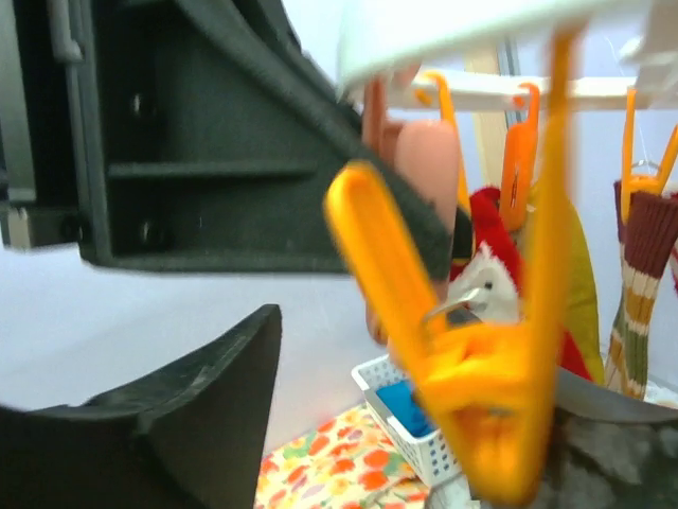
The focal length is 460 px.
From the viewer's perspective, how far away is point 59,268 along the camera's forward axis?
1.971 ft

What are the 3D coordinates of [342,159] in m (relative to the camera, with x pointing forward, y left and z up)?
(0.110, -0.001, 0.023)

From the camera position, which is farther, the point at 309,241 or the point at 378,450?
the point at 378,450

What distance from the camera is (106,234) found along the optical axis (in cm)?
11.5

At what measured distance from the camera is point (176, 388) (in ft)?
0.265

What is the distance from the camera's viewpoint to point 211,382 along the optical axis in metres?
0.085

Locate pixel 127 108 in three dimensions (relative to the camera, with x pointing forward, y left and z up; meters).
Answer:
(0.116, 0.052, 0.036)

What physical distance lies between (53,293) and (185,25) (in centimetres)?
59.8

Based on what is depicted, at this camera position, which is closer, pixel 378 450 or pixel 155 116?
pixel 155 116

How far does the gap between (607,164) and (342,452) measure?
562mm

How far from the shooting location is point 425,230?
0.353ft

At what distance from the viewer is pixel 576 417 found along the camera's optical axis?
0.059 meters

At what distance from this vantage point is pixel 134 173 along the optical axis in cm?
11.5

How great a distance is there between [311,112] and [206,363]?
61 mm

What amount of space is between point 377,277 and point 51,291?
2.113 ft

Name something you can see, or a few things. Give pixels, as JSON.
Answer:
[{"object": "orange clip", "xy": [473, 393]}]

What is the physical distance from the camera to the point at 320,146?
11.2cm
